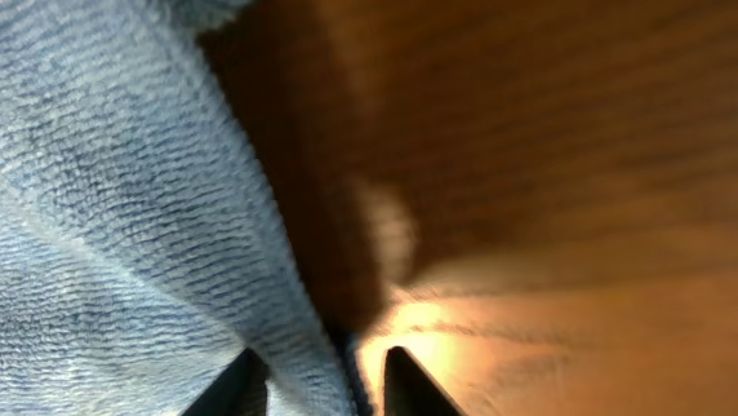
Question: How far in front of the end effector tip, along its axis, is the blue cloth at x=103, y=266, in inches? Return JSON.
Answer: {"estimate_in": 1.1}

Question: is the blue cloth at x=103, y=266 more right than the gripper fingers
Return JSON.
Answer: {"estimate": false}

